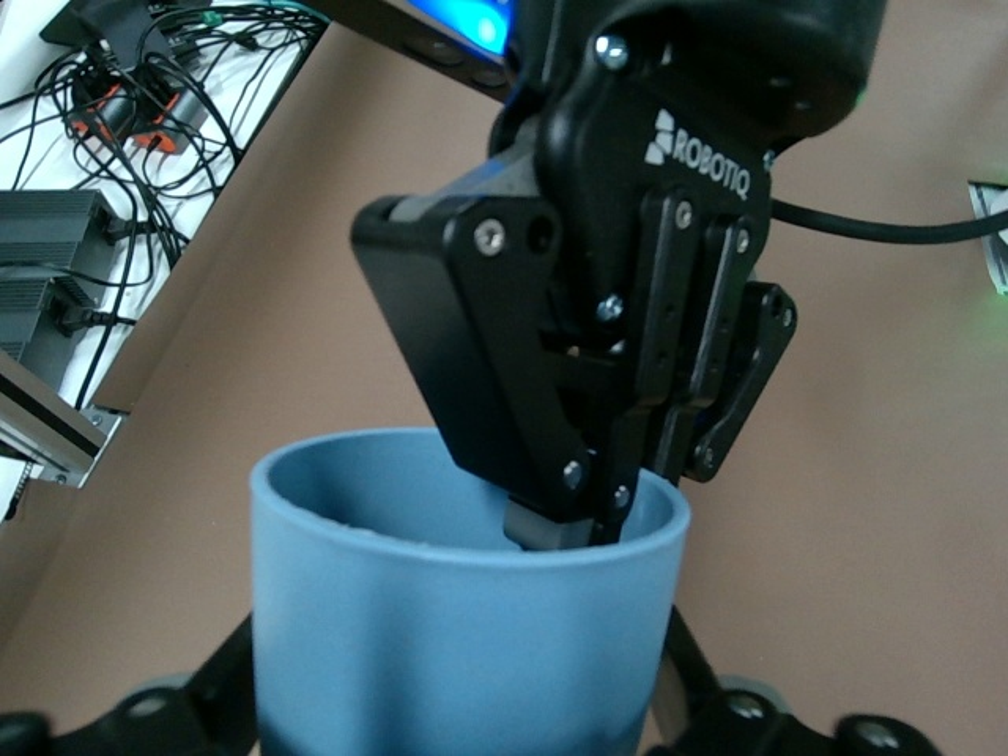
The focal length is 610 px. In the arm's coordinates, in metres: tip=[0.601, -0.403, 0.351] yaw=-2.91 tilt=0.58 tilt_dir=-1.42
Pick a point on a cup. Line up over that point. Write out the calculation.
Cup: at (459, 632)
Going straight down, the gripper lands at: (470, 615)
Error right in the image ≈ -0.001 m
Error up in the image ≈ -0.012 m
Image right, in the arm's axes = (cos(yaw), sin(yaw)) = (cos(-2.91), sin(-2.91)) = (-0.973, -0.230)
Image up, in the arm's axes = (-sin(yaw), cos(yaw)) = (0.230, -0.973)
Move = error right × image right + error up × image up = -0.001 × (-0.973, -0.230) + (-0.012) × (0.230, -0.973) = (-0.002, 0.012) m
Target = tip + move = (0.601, -0.403) + (-0.002, 0.012) = (0.599, -0.391) m
Distance to move = √((-0.002)² + 0.012²) = 0.012 m
Lined up before moving (within 0.02 m)? 0.012 < 0.02, so yes
